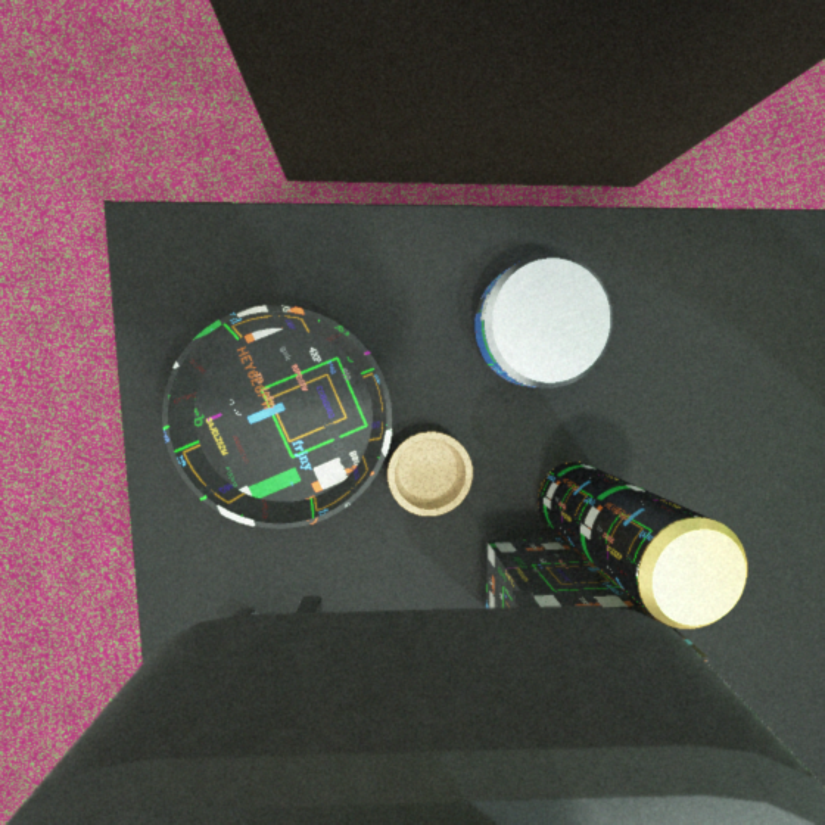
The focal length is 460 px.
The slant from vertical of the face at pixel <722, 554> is 90°.
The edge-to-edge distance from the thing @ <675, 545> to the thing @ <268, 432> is 5 inches.
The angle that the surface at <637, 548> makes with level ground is 89°.
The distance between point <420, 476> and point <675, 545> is 6 inches.
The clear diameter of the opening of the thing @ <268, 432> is 5 inches.
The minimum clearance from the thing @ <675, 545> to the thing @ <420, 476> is 2 inches.
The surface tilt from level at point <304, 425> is 0°.
